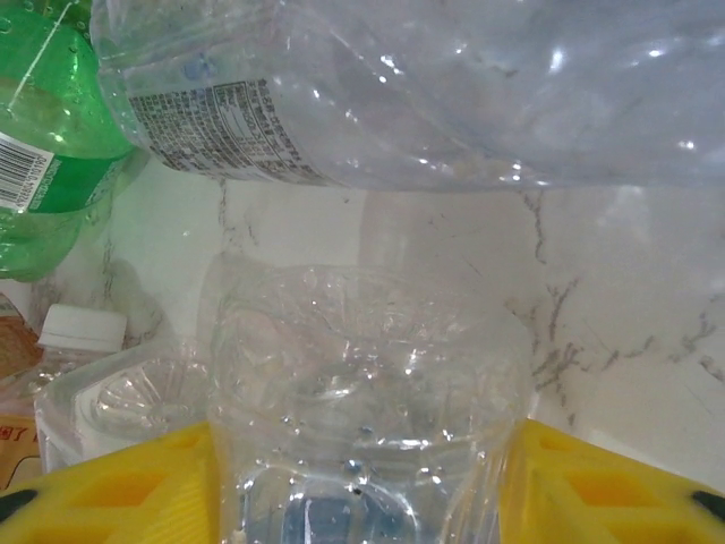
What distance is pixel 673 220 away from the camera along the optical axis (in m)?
0.08

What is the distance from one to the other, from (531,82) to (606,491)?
0.257ft

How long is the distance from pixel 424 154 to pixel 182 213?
0.404 feet

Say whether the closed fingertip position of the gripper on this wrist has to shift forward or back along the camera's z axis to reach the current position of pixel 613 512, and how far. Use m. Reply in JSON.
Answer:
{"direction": "back", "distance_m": 0.034}

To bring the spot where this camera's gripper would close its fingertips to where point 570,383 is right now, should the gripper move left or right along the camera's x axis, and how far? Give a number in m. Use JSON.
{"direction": "right", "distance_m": 0.046}

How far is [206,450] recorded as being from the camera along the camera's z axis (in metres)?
0.08

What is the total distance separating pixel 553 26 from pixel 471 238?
46 mm

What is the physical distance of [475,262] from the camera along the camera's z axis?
0.11 m

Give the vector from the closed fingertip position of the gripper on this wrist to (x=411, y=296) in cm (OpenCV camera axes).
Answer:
(1.2, -3.1, 2.5)

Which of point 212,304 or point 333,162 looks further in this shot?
point 212,304

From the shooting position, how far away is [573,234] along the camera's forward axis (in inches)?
3.70

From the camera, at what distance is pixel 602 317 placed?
94 mm

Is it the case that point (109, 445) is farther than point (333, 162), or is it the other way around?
point (109, 445)

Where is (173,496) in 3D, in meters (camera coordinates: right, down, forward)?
(-0.027, 0.032, 0.064)

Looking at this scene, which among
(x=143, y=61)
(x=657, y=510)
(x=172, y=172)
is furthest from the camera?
(x=172, y=172)

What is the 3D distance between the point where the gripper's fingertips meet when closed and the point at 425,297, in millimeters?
41

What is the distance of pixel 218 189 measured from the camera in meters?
0.15

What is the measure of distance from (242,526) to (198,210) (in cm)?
10.7

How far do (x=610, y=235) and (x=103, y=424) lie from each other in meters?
0.14

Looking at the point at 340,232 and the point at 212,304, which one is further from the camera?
the point at 212,304

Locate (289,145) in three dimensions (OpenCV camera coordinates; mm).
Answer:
(-12, -21, 72)

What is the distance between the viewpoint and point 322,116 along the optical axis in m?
0.07

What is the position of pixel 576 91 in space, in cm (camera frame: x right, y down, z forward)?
(4.3, -3.7, 8.9)

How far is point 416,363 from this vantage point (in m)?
0.11

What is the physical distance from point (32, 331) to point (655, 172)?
0.28 metres

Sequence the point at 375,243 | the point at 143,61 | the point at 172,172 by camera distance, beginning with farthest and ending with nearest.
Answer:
the point at 172,172 > the point at 375,243 > the point at 143,61

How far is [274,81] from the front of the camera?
6.5 cm
